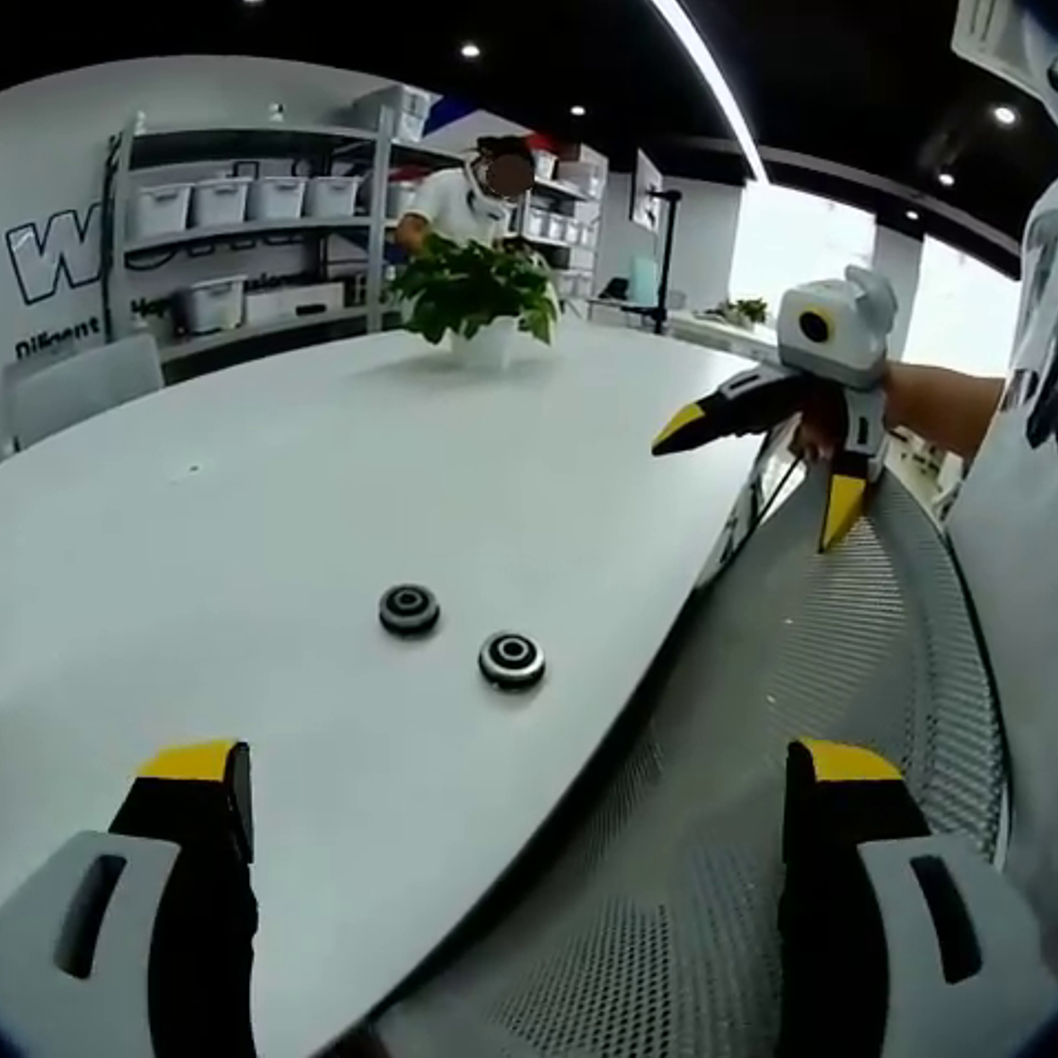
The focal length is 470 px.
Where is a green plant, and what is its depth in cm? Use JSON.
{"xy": [462, 286], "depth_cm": 83.3}
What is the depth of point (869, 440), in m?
0.244
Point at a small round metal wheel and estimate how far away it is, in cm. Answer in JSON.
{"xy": [511, 659], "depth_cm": 29.4}
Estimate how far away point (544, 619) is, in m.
0.355
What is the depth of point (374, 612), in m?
0.339
